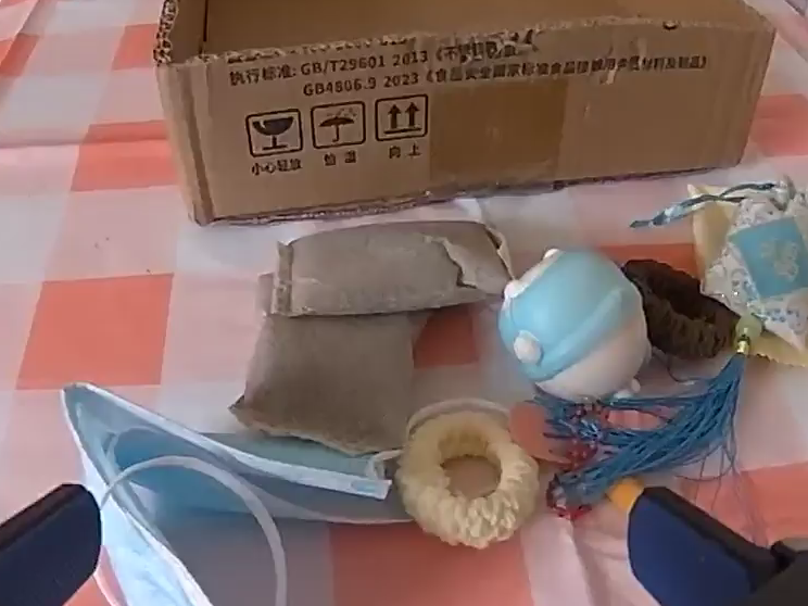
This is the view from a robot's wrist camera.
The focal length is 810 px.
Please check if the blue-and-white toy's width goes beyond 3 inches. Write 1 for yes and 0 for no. 0
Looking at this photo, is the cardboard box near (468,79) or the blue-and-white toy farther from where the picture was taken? The cardboard box
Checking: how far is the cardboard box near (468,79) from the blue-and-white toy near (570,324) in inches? 4.3 inches
